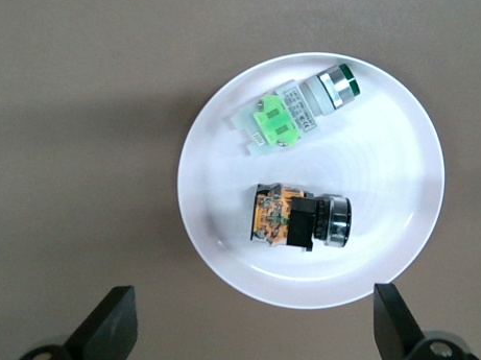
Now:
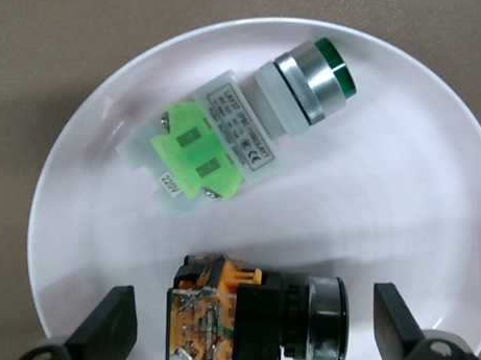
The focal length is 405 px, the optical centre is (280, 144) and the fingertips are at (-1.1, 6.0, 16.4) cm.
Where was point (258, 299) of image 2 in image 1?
[303, 204]
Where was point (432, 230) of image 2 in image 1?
[400, 175]
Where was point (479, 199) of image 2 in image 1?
[426, 159]
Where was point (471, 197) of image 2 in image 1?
[422, 158]
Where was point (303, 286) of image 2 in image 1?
[326, 201]
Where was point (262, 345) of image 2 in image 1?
[304, 229]
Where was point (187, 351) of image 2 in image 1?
[262, 230]
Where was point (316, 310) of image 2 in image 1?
[334, 213]
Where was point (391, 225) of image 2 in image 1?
[377, 172]
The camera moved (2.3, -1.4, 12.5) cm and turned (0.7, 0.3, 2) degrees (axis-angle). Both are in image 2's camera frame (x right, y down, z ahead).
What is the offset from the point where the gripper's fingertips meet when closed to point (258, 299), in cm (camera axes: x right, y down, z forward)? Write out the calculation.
Match in image 1: (303, 204)
Lens distortion: small
With the camera's turn undone = (303, 204) rotated by (-0.7, -0.3, -2) degrees = (303, 208)
Disparity in y = 208 − 299 = -91 px
Pixels from centre = 208 − 144 = 64 px
Depth = (focal length × move down − pixels from centre × move ahead) / disparity = (405 × (-1.4) − 64 × 12.5) / (-91) = (-567 − 800) / (-91) = -1367 / (-91) = 15.0 cm
Right of the camera = (x − centre x) × depth / focal length = (258 − 280) × 15.0 / 405 = -0.8 cm
Down from the camera = (y − centre y) × depth / focal length = (299 − 144) × 15.0 / 405 = 5.7 cm
Offset = (right, down, depth) − fingertips = (-0.8, 5.7, 15.0) − (-1.1, 6.0, 16.4) = (0.3, -0.3, -1.4) cm
Between the fingers? yes
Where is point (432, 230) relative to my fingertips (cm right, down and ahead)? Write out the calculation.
Match in image 1: (400, 175)
Lens distortion: small
With the camera's turn undone = (400, 175) rotated by (-0.7, -0.3, -2) degrees = (399, 176)
Disparity in y = 176 − 230 = -54 px
Pixels from centre = 176 − 144 = 32 px
Depth = (focal length × move down − pixels from centre × move ahead) / disparity = (405 × (-1.4) − 32 × 12.5) / (-54) = (-567 − 400) / (-54) = -967 / (-54) = 17.9 cm
Right of the camera = (x − centre x) × depth / focal length = (432 − 280) × 17.9 / 405 = 6.7 cm
Down from the camera = (y − centre y) × depth / focal length = (230 − 144) × 17.9 / 405 = 3.8 cm
Offset = (right, down, depth) − fingertips = (6.7, 3.8, 17.9) − (-1.1, 6.0, 16.4) = (7.8, -2.2, 1.5) cm
Between the fingers? no
